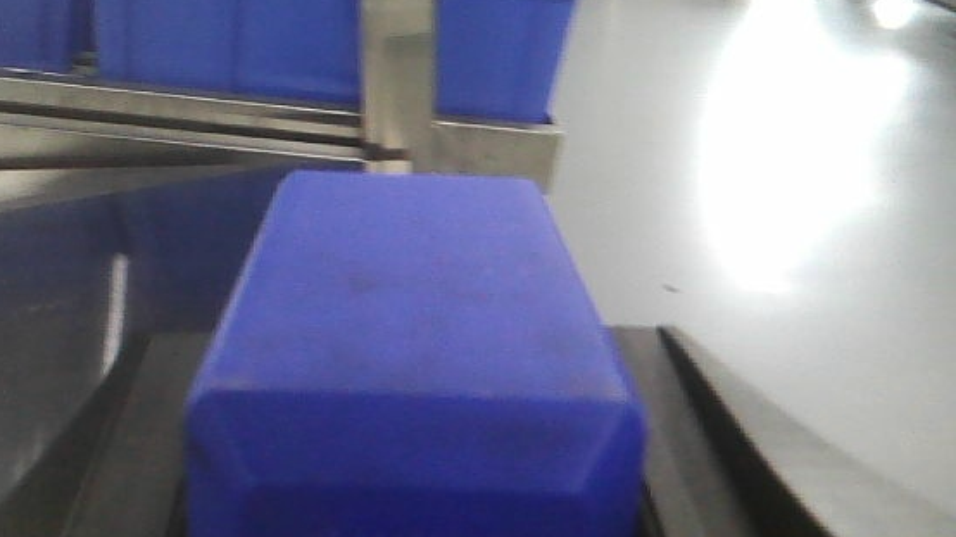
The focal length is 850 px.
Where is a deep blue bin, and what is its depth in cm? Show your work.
Location: (416, 420)
Edges: (195, 385), (630, 385)
Size in pixels = 630 - 195 = 435 px
Actual size ≈ 3.8 cm
Depth = focal length · actual size / size in pixels = 850 · 3.8 / 435 = 7.4 cm
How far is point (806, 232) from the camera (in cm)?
213.2
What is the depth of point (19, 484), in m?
0.082
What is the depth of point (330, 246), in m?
0.103
